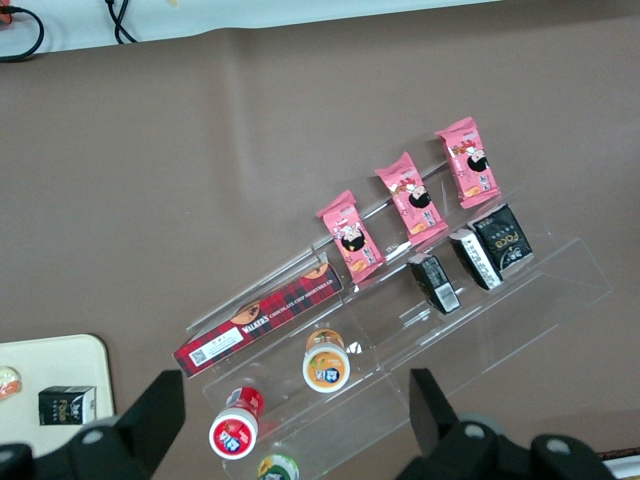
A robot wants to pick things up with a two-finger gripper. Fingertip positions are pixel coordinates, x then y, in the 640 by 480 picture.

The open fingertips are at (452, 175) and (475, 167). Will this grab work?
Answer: No

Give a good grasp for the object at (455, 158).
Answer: [[434, 177], [490, 156]]

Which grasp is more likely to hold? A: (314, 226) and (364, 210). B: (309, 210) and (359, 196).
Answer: A

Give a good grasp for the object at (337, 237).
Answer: [[317, 234], [368, 215]]

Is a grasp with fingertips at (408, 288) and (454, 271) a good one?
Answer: Yes

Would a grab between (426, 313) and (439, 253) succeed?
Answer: Yes

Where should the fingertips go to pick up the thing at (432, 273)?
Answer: [[415, 291], [449, 272]]

